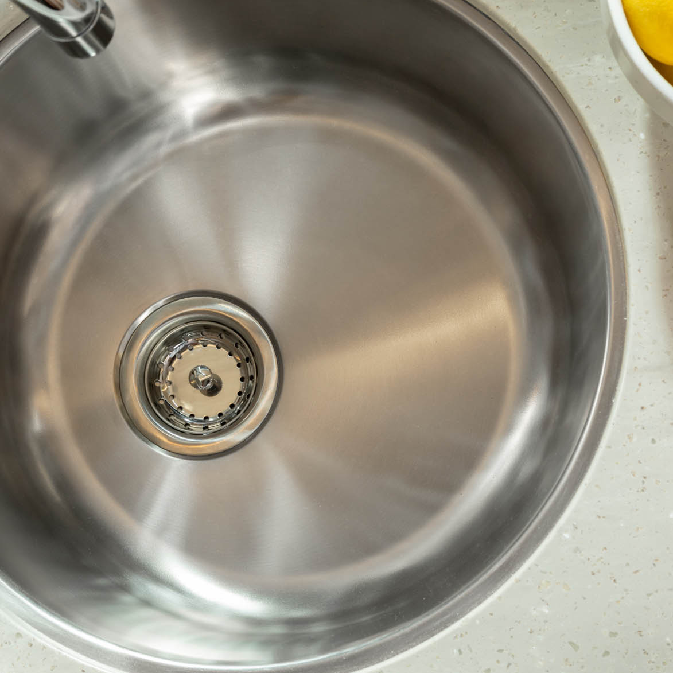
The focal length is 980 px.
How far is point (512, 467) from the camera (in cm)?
62.6
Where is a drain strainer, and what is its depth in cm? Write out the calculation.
Pixel: (197, 374)
Edges: (141, 435), (253, 313)
Apparent span = √((253 − 141)² + (435 − 313)²) = 166 px
Physical span ≈ 11.4 cm
Distance = focal length × physical span / apparent span = 980 × 11.4 / 166 = 67.3 cm
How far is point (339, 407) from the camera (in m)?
0.653
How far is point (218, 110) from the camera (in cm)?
69.8
